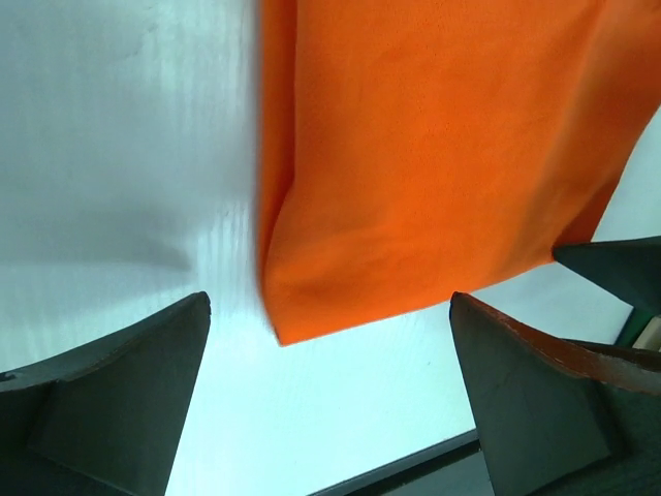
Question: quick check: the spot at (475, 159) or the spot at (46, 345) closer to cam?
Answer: The spot at (46, 345).

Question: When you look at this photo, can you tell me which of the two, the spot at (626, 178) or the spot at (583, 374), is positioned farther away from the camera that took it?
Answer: The spot at (626, 178).

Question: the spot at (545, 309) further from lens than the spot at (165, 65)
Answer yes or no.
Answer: Yes.

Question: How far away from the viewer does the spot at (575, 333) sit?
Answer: 35.1 cm.

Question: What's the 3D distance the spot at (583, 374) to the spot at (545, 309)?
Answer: 25.4 cm.

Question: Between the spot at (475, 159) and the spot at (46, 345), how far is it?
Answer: 18.9 cm.

